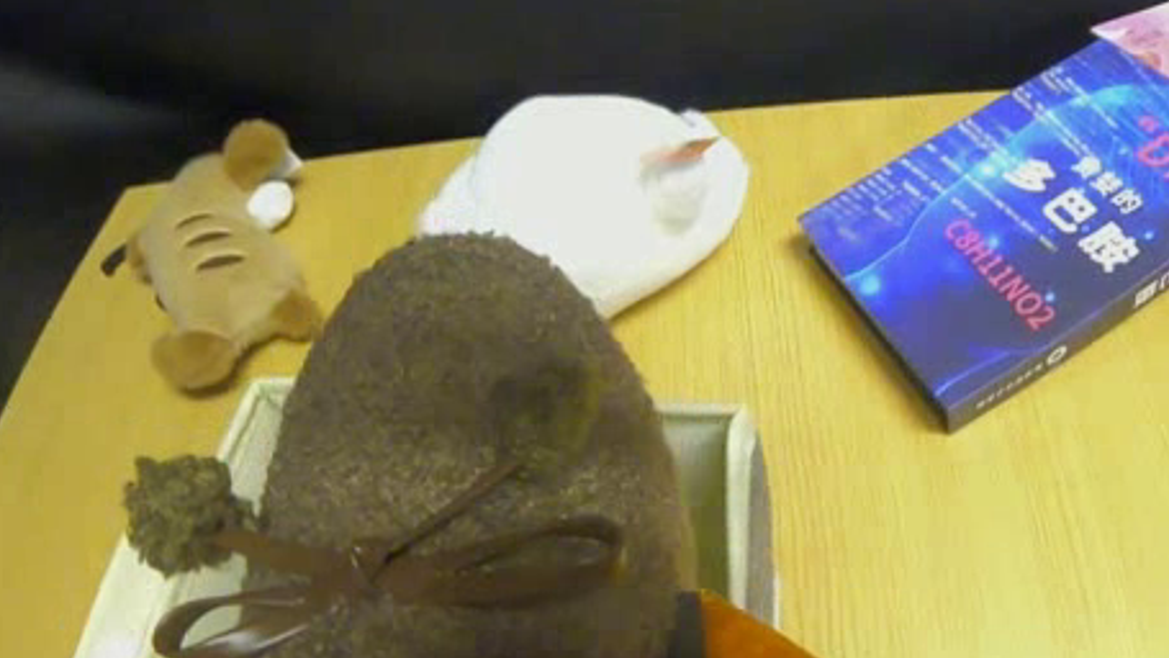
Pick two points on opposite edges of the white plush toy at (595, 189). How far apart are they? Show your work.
Actual size: about 14.7 cm
Endpoints: (484, 140), (717, 243)
Apparent size = sqrt((717 - 484)^2 + (243 - 140)^2) = 255 px
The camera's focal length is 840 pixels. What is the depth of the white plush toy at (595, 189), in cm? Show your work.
Distance = focal length * actual size / apparent size = 840 * 14.7 / 255 = 48.4 cm
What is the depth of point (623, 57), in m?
0.691
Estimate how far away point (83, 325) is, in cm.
58.1
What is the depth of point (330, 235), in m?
0.609
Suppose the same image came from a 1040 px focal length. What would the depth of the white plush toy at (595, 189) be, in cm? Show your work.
Distance = focal length * actual size / apparent size = 1040 * 14.7 / 255 = 60.0 cm
